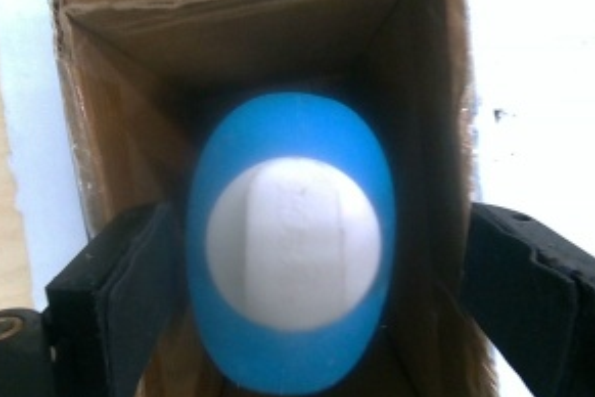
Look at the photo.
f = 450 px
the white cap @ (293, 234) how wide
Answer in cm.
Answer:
about 3.1 cm
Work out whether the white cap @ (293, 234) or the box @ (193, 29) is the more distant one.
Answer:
the box
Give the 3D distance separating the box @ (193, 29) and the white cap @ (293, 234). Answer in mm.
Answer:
about 82 mm
